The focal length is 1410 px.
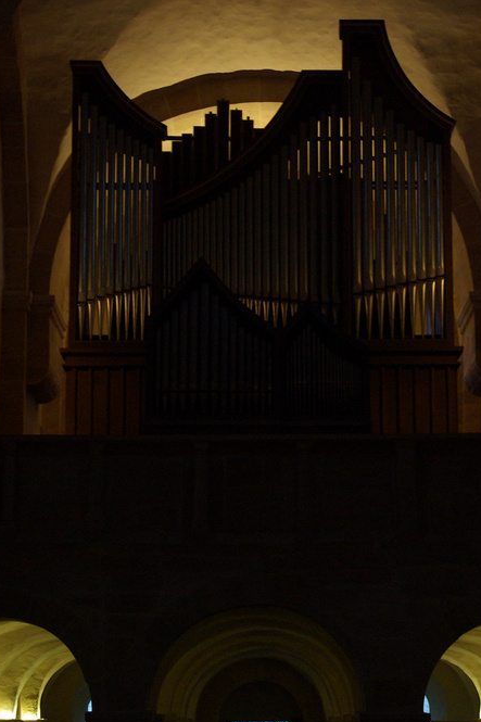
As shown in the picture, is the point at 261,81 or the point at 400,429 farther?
the point at 261,81

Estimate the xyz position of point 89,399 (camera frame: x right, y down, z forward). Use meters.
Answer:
(-1.85, 0.47, 17.27)

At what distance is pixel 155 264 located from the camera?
17.4m

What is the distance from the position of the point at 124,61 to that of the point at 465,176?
5.25 metres

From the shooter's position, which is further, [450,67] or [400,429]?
[450,67]

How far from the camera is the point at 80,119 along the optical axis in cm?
1807

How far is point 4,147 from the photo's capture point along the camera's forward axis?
64.4 ft

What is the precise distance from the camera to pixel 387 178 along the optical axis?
681 inches

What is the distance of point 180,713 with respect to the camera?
19283 millimetres

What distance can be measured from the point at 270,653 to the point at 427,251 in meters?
7.24

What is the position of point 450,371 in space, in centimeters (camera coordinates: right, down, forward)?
(250, 13, 1674)

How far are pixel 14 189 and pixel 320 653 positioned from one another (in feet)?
25.2

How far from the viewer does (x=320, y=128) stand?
57.8ft

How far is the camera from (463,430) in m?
22.1

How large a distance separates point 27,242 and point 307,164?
4637mm

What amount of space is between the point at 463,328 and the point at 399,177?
3906mm

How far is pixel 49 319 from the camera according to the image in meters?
20.0

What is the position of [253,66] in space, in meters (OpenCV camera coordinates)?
(0.20, -4.57, 21.81)

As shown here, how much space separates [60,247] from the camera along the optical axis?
2197cm

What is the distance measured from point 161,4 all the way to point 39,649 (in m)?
8.88

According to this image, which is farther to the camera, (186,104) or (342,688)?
(186,104)
